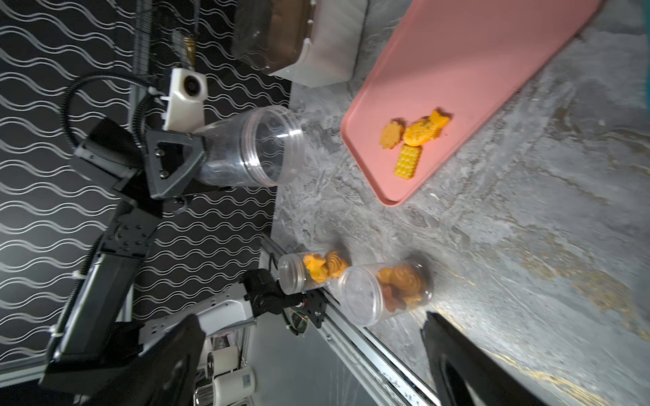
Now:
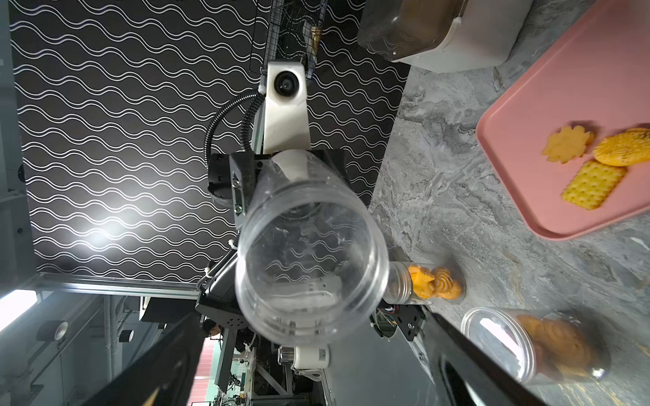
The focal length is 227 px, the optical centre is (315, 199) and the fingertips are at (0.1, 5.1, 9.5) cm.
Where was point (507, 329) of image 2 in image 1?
[366, 280]
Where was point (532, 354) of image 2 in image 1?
[380, 293]
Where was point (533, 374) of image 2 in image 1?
[384, 309]
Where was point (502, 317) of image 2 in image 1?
[363, 271]
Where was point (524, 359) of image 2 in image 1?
[375, 300]
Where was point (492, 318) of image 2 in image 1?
[355, 274]
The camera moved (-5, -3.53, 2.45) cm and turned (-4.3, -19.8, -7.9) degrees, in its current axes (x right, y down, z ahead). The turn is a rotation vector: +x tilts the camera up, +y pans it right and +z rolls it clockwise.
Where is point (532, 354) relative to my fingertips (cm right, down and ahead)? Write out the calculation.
Match in image 1: (380, 293)
Lens distortion: small
Without the rotation = (380, 293) rotated by (4.3, 19.8, 7.9) degrees = (459, 302)
Shift in x = 459 - 532 = -73 px
Pixels from centre = 459 - 315 = 144 px
Depth = (focal length × move right - pixels from centre × move ahead) / shift = (227 × (-5) - 144 × 2.45) / (-73) = (-1135 - 352.8) / (-73) = -1487.8 / (-73) = 20.4 cm
Right of the camera ≈ 19.6 cm
Down from the camera ≈ 13.0 cm
From the fingertips = (right, down, depth) - fingertips = (19.6, 13.0, 20.4) - (0.1, 5.1, 9.5) = (19.5, 7.9, 10.9) cm
Is that point where the fingertips would close? no
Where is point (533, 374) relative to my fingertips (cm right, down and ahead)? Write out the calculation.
Match in image 1: (384, 309)
Lens distortion: small
Without the rotation = (384, 309) rotated by (4.3, 19.8, 7.9) degrees = (460, 321)
Shift in x = 460 - 533 = -73 px
Pixels from centre = 460 - 315 = 145 px
Depth = (focal length × move right - pixels from centre × move ahead) / shift = (227 × (-5) - 145 × 2.45) / (-73) = (-1135 - 355.25) / (-73) = -1490.25 / (-73) = 20.4 cm
Right of the camera ≈ 19.7 cm
Down from the camera ≈ 14.7 cm
From the fingertips = (right, down, depth) - fingertips = (19.7, 14.7, 20.4) - (0.1, 5.1, 9.5) = (19.6, 9.6, 10.9) cm
Is that point where the fingertips would close? no
